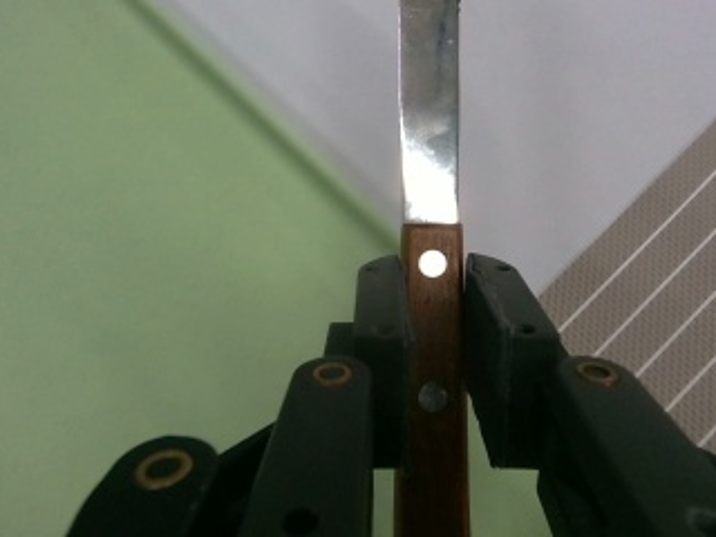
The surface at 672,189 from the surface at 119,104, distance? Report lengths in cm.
20.6 centimetres

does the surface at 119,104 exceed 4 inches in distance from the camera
yes

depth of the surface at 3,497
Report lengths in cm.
16.2 centimetres

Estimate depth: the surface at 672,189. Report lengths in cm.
15.7 centimetres

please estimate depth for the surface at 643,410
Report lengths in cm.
5.9 centimetres

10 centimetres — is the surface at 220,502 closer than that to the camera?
yes

